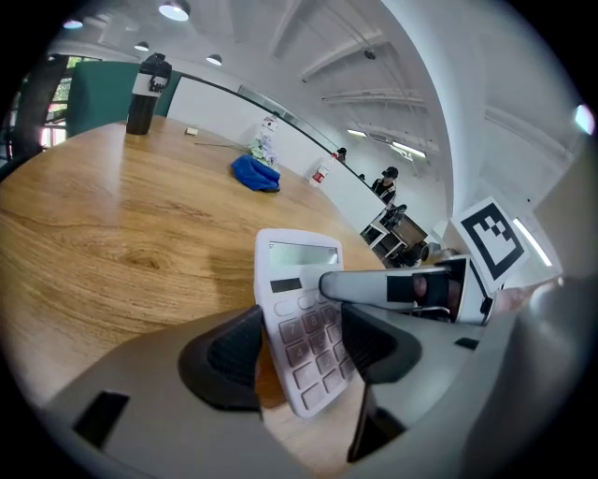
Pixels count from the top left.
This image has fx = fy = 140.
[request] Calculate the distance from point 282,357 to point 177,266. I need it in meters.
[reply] 0.122 m
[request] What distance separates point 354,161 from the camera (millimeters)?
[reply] 4803 mm
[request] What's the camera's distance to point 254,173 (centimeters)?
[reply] 30.4 cm
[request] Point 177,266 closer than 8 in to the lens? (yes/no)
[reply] yes
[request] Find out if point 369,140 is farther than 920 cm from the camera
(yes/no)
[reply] no
